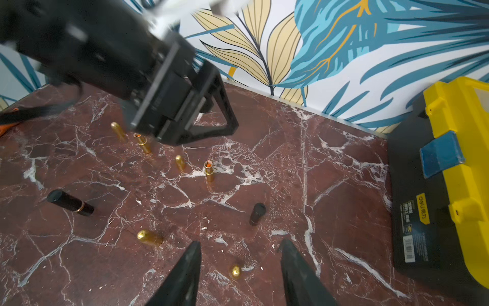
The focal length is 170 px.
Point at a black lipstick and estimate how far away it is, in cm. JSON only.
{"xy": [70, 203], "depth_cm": 28.6}
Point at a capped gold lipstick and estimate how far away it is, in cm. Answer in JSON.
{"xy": [236, 270], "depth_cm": 24.0}
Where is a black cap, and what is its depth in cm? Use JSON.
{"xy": [257, 214], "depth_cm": 27.8}
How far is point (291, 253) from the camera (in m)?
0.08
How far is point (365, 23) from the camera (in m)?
0.36
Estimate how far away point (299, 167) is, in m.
0.41
